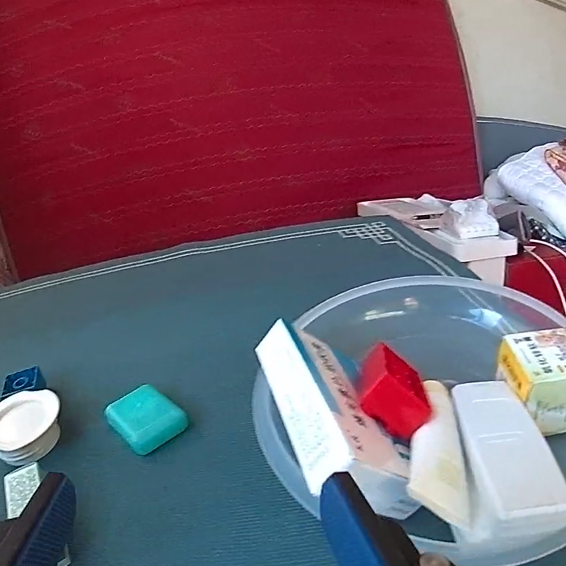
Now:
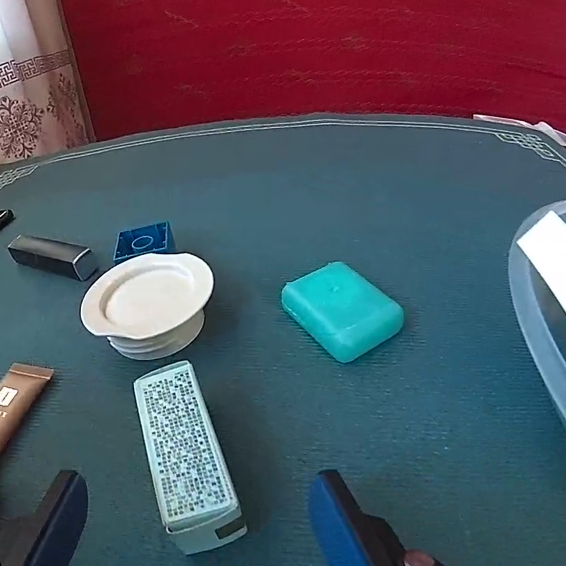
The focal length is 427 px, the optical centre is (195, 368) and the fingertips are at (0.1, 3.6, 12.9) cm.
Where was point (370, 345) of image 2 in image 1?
[160, 441]
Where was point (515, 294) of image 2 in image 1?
[255, 388]
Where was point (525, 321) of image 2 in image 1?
[257, 406]
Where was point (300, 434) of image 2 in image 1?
[108, 504]
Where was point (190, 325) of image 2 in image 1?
[45, 439]
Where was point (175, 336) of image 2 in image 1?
[36, 447]
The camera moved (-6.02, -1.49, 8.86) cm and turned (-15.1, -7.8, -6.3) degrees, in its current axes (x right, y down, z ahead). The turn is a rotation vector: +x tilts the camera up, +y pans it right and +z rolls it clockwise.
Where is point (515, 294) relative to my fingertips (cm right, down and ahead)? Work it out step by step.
Match in image 1: (255, 388)
Lens distortion: too large to triangulate
Estimated depth: about 13.5 cm
Right of the camera: about 13.0 cm
Down from the camera: about -3.0 cm
Offset = (right, down, depth) - fingertips = (13.0, -3.0, 13.5) - (0.1, 3.6, 12.9) = (12.9, -6.6, 0.6) cm
Between the fingers? no
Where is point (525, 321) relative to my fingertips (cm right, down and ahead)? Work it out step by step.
Match in image 1: (257, 406)
Lens distortion: too large to triangulate
Estimated depth: about 12.5 cm
Right of the camera: about 12.5 cm
Down from the camera: about -1.8 cm
Offset = (right, down, depth) - fingertips = (12.5, -1.8, 12.5) - (0.1, 3.6, 12.9) = (12.4, -5.4, -0.4) cm
Between the fingers? no
